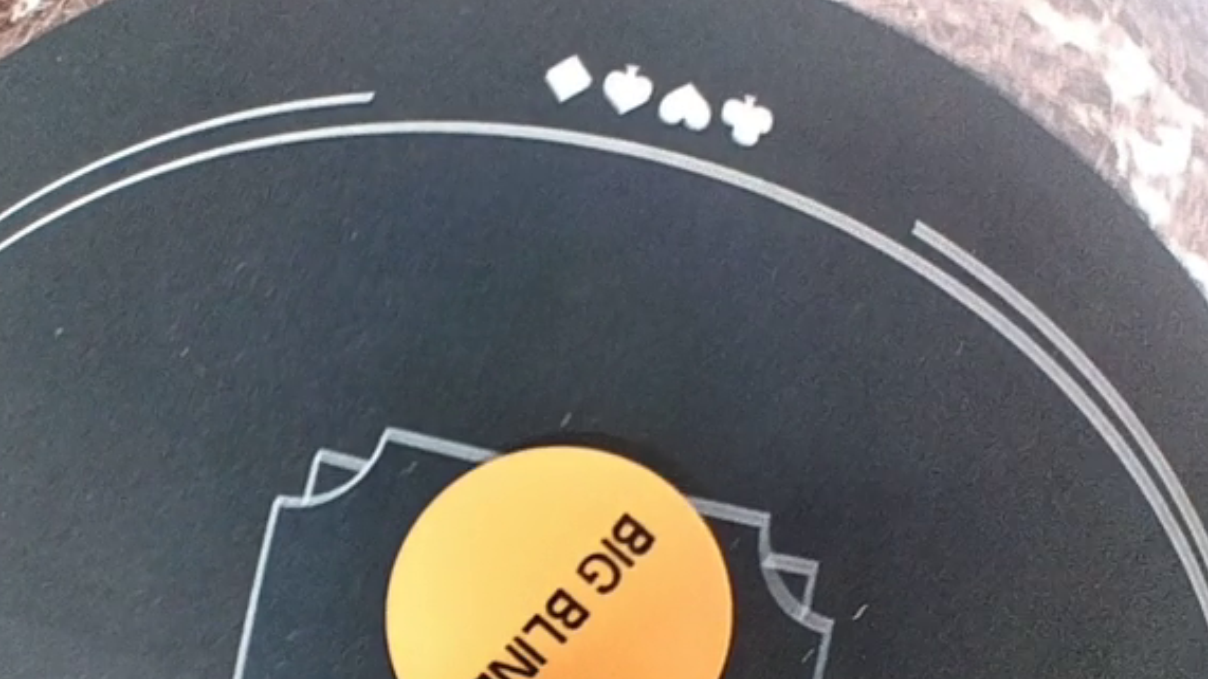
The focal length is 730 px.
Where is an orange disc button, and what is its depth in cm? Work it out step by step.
Location: (561, 601)
Endpoints: (388, 615), (730, 615)
Size in pixels = 730 − 388 = 342 px
True size ≈ 4.9 cm
Depth = focal length × true size ÷ size in pixels = 730 × 4.9 ÷ 342 = 10.5 cm
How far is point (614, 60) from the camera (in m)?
0.121
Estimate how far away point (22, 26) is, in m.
0.122
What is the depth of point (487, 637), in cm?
9.7
